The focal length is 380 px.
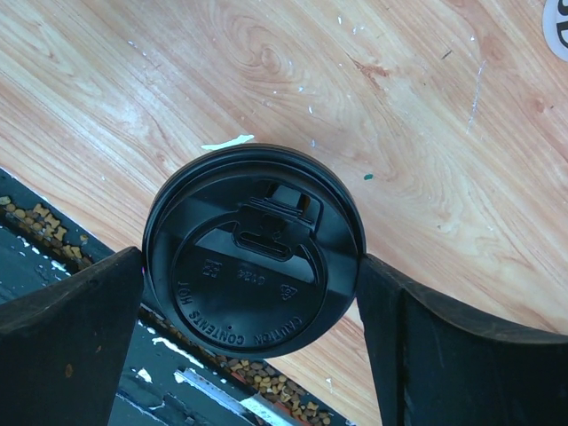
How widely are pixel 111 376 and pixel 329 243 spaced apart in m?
0.085

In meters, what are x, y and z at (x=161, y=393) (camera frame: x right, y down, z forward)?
(-0.098, 0.145, 0.300)

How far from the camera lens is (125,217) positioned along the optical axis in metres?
0.254

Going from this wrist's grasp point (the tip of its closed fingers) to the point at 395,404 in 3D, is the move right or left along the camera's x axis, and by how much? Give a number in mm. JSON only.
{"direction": "right", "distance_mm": 44}

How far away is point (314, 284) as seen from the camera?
0.480 ft

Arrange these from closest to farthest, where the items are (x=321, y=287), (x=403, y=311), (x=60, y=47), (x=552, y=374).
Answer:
(x=552, y=374), (x=403, y=311), (x=321, y=287), (x=60, y=47)

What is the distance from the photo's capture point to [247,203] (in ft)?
0.440

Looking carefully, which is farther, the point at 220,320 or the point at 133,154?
the point at 133,154

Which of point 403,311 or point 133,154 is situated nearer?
point 403,311

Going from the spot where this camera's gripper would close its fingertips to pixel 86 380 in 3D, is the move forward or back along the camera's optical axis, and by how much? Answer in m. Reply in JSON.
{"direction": "back", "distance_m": 0.050}

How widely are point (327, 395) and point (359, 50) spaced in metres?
0.259

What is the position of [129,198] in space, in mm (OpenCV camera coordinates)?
(-104, -10, 250)

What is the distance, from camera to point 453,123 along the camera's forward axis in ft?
0.827

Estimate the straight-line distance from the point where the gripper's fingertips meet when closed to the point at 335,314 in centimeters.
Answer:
4.1

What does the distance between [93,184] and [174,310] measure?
0.142 meters

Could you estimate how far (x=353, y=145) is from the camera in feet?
0.824

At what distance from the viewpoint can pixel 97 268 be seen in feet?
0.377

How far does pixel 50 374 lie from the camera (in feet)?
0.269

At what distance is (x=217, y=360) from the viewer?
312mm

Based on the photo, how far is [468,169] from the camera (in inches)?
10.32

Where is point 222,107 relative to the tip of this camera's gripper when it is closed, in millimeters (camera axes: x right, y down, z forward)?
(-25, -83, 89)

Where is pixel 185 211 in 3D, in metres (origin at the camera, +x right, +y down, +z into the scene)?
(-0.035, 0.000, 0.133)

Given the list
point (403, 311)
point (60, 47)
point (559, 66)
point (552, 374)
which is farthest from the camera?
point (559, 66)

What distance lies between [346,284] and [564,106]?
0.700 ft

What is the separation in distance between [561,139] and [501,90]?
2.18 inches

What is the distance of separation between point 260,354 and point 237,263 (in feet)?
0.136

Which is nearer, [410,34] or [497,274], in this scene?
[410,34]
